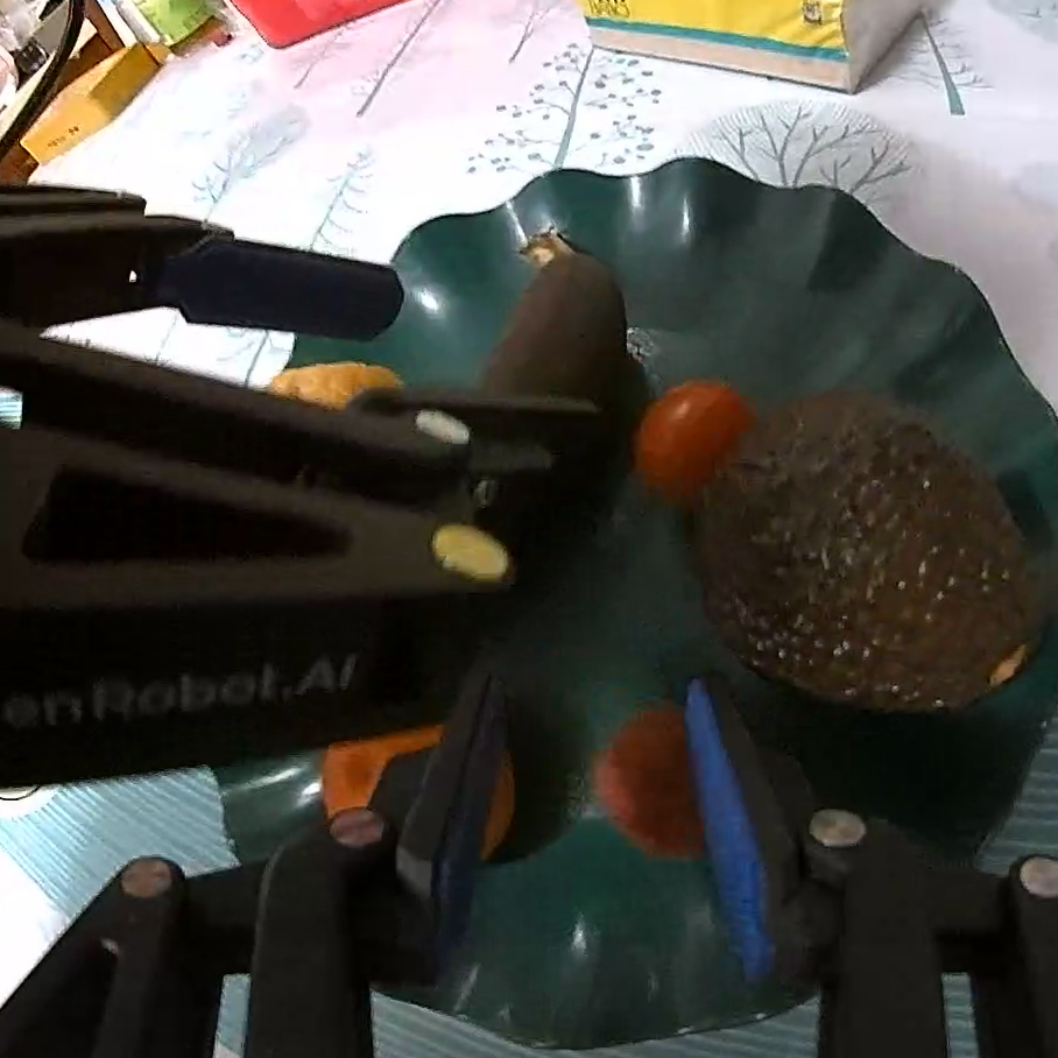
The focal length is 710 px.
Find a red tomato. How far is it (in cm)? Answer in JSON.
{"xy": [696, 423], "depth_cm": 15.8}
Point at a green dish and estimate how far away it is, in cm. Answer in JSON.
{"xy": [767, 291], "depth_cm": 19.1}
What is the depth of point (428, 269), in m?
0.22
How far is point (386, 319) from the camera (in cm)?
15.7
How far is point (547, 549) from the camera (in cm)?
18.2
